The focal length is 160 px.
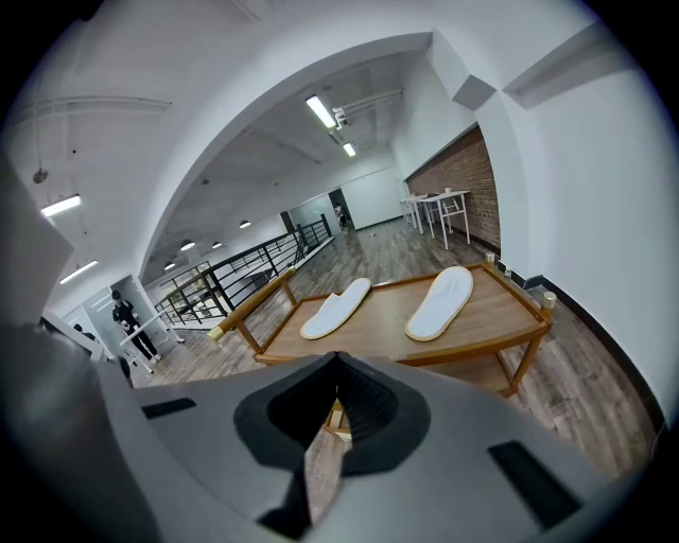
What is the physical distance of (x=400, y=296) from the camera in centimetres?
42.9

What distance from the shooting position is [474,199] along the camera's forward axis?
160.9cm

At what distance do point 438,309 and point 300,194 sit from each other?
19.509 feet

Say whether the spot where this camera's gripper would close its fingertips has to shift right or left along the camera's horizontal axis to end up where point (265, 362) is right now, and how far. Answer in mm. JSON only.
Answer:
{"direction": "left", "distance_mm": 175}

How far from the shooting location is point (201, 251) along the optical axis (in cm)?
494.9

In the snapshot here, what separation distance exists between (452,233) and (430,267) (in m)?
1.396

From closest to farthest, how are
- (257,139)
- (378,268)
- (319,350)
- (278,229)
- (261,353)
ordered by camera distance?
(319,350), (261,353), (378,268), (257,139), (278,229)

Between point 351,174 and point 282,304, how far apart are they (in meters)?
4.814

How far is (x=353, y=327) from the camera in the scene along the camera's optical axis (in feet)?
1.258

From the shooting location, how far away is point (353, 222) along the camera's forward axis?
542.9cm

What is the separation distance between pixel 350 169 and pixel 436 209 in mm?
3361

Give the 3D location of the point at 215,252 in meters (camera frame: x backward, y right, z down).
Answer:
(-4.998, -4.466, -0.875)

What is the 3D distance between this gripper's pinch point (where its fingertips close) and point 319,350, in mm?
264

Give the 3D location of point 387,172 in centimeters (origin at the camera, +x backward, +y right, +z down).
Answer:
(-472.3, 165.8, -352.2)

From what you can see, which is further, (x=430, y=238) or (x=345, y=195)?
(x=345, y=195)

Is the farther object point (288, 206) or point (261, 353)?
point (288, 206)

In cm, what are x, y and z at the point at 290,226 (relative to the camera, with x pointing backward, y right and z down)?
(-489.2, -154.5, -161.4)

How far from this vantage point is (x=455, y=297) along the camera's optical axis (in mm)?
310

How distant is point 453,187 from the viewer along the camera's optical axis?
6.777ft

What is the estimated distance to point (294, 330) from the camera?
455 mm

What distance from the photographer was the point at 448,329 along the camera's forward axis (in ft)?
0.867

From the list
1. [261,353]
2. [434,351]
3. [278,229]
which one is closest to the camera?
[434,351]

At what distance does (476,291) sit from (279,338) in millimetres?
540

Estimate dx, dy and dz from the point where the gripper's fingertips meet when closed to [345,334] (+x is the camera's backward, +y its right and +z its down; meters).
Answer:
(-0.262, 0.023, 0.084)

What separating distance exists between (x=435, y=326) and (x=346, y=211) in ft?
18.313

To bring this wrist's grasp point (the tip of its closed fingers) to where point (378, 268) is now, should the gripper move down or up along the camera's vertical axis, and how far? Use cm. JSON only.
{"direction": "up", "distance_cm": 17.2}

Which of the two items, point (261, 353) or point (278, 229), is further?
point (278, 229)
